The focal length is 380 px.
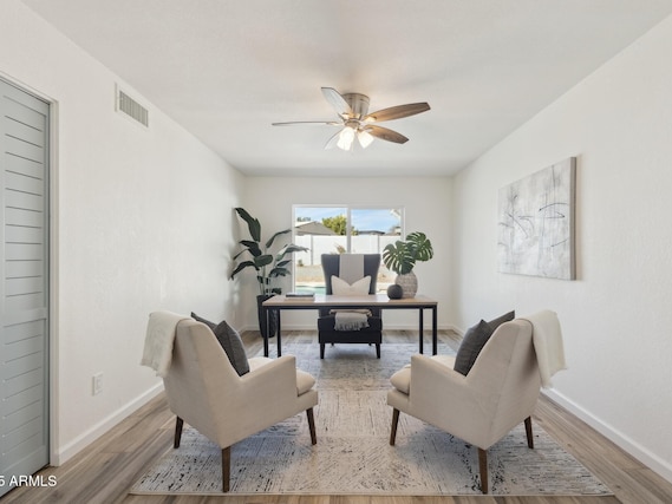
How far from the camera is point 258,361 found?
8.14 feet

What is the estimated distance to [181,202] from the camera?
3705 mm

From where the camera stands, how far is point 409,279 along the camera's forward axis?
12.3 feet

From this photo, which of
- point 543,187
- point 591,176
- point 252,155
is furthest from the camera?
point 252,155

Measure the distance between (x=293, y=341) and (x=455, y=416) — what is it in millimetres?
3412

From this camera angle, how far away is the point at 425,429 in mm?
2459

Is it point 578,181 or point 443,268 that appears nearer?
point 578,181

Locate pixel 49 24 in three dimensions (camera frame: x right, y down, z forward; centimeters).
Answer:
(-152, -121, 208)

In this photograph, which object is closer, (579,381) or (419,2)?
(419,2)

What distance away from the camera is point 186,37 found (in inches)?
85.5

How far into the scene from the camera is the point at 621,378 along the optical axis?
2.23 m

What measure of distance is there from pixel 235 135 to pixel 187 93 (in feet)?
3.24

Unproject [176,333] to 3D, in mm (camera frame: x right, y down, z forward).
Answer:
(-755, 388, 1848)

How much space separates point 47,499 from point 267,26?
256 centimetres

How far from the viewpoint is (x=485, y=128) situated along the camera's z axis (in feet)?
11.9

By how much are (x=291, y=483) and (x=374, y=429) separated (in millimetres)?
741

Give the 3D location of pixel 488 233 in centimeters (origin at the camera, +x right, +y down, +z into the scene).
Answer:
(179, -22, 443)

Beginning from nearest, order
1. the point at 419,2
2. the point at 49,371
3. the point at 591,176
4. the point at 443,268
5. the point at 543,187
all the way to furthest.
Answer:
the point at 419,2 → the point at 49,371 → the point at 591,176 → the point at 543,187 → the point at 443,268

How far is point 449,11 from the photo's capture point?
6.15 ft

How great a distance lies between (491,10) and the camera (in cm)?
186

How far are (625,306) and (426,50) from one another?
193cm

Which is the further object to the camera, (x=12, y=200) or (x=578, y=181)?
(x=578, y=181)

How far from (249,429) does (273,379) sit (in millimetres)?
264
